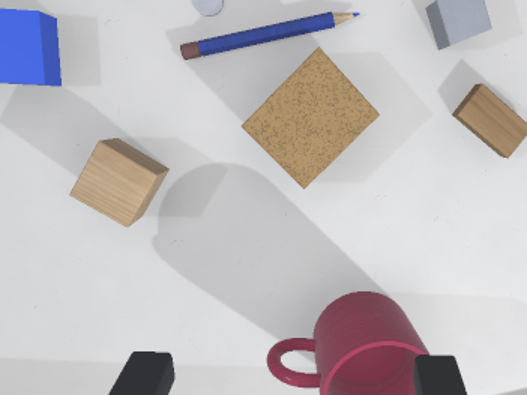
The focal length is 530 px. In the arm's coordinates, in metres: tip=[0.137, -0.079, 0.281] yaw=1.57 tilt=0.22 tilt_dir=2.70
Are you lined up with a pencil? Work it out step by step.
Pencil: pixel (263, 35)
Spot straight below the gripper: (286, 201)
Gap right in the picture ≈ -0.015 m
Gap up in the picture ≈ 0.118 m
Picture right, in the arm's axes = (cos(yaw), sin(yaw)) = (cos(1.57), sin(1.57)) = (0.001, 1.000)
Picture up, in the arm's axes = (-sin(yaw), cos(yaw)) = (-1.000, 0.001)
Move = gap right × picture right + gap up × picture up = -0.015 × (0.001, 1.000) + 0.118 × (-1.000, 0.001) = (-0.118, -0.015) m
New position = tip + move = (0.137, -0.079) + (-0.118, -0.015) = (0.019, -0.094) m
Distance to move = √((-0.118)² + (-0.015)²) = 0.119 m
Lined up (within 0.02 m)? 0.119 ≥ 0.02, so no
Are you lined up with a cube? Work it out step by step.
Cube: pixel (119, 180)
Spot straight below the gripper: (286, 201)
Gap right in the picture ≈ -0.110 m
Gap up in the picture ≈ 0.020 m
Picture right, in the arm's axes = (cos(yaw), sin(yaw)) = (cos(1.57), sin(1.57)) = (0.001, 1.000)
Picture up, in the arm's axes = (-sin(yaw), cos(yaw)) = (-1.000, 0.001)
Move = gap right × picture right + gap up × picture up = -0.110 × (0.001, 1.000) + 0.020 × (-1.000, 0.001) = (-0.020, -0.110) m
New position = tip + move = (0.137, -0.079) + (-0.020, -0.110) = (0.117, -0.189) m
Distance to move = √((-0.020)² + (-0.110)²) = 0.112 m
Lined up (within 0.02 m)? 0.112 ≥ 0.02, so no
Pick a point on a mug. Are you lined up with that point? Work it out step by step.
Mug: pixel (367, 379)
Spot straight below the gripper: (286, 201)
Gap right in the picture ≈ 0.067 m
Gap up in the picture ≈ -0.151 m
Picture right, in the arm's axes = (cos(yaw), sin(yaw)) = (cos(1.57), sin(1.57)) = (0.001, 1.000)
Picture up, in the arm's axes = (-sin(yaw), cos(yaw)) = (-1.000, 0.001)
Move = gap right × picture right + gap up × picture up = 0.067 × (0.001, 1.000) + (-0.151) × (-1.000, 0.001) = (0.151, 0.067) m
New position = tip + move = (0.137, -0.079) + (0.151, 0.067) = (0.288, -0.012) m
Distance to move = √(0.151² + 0.067²) = 0.165 m
Lined up (within 0.02 m)? 0.165 ≥ 0.02, so no
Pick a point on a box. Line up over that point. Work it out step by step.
Box: pixel (311, 119)
Spot straight below the gripper: (286, 201)
Gap right in the picture ≈ 0.017 m
Gap up in the picture ≈ 0.062 m
Picture right, in the arm's axes = (cos(yaw), sin(yaw)) = (cos(1.57), sin(1.57)) = (0.001, 1.000)
Picture up, in the arm's axes = (-sin(yaw), cos(yaw)) = (-1.000, 0.001)
Move = gap right × picture right + gap up × picture up = 0.017 × (0.001, 1.000) + 0.062 × (-1.000, 0.001) = (-0.062, 0.017) m
New position = tip + move = (0.137, -0.079) + (-0.062, 0.017) = (0.075, -0.062) m
Distance to move = √((-0.062)² + 0.017²) = 0.064 m
Lined up already (within 0.02 m)? 0.064 ≥ 0.02, so no
